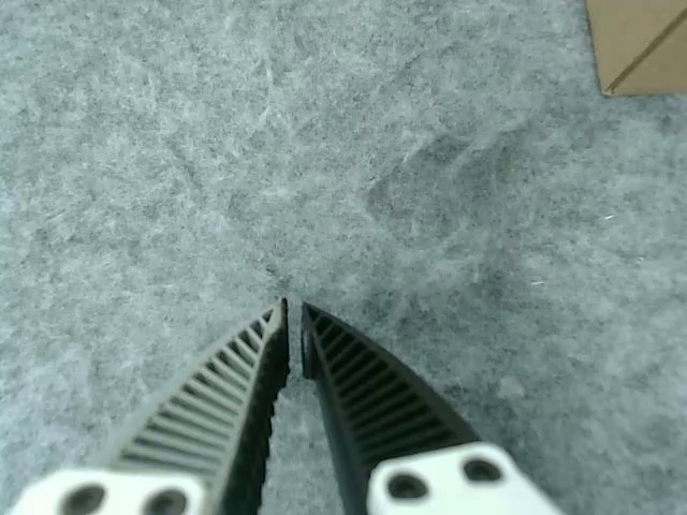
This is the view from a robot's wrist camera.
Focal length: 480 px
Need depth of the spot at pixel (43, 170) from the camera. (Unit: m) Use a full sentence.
The distance between the lens and the spot at pixel (43, 170) is 0.161 metres.
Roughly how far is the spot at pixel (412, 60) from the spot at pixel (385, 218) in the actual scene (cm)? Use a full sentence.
distance from the spot at pixel (412, 60) to the spot at pixel (385, 218) is roughly 5.6 centimetres
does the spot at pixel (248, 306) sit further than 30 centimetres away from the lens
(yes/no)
no
